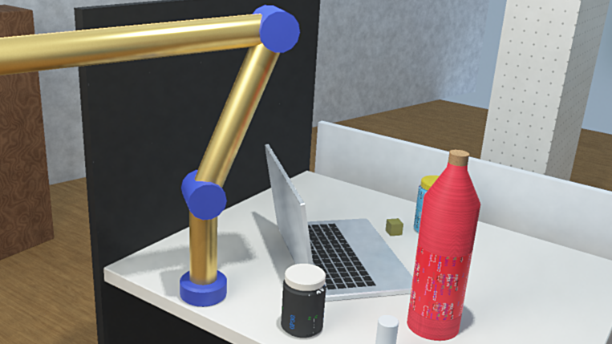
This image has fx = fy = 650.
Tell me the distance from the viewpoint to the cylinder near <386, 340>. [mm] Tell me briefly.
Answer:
979 mm or so.
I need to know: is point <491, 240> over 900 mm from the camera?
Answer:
yep
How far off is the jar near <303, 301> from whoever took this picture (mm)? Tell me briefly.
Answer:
Around 1023 mm.
